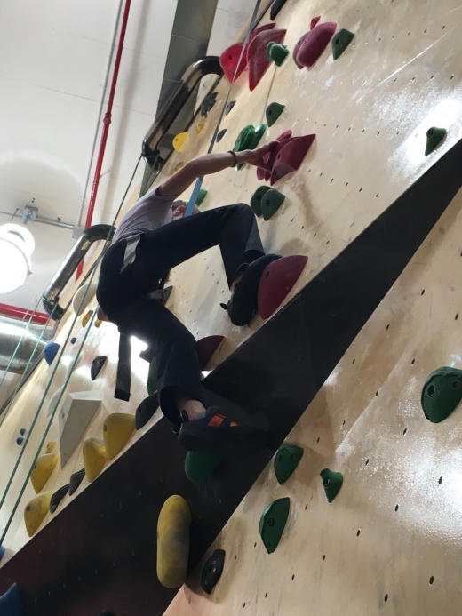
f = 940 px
Report the depth value at point (263,459). Give it in m.
Answer: Its depth is about 2.77 metres.
Report the depth value at the red climbing hold located at (278,283). Give it in m.
Answer: Its depth is about 2.93 metres.
Report the depth value at the black climbing shoe located at (220,435). Give it in m.
Answer: Its depth is about 2.69 metres.
Report the depth value at the pink climbing hold located at (260,54). Give it in m.
Answer: Its depth is about 4.48 metres.
Report the depth value at the round black hold located at (212,571). Give it in m.
Answer: Its depth is about 2.73 metres.
Report the depth value at the green climbing hold located at (274,523). Give it in m.
Answer: Its depth is about 2.51 metres.
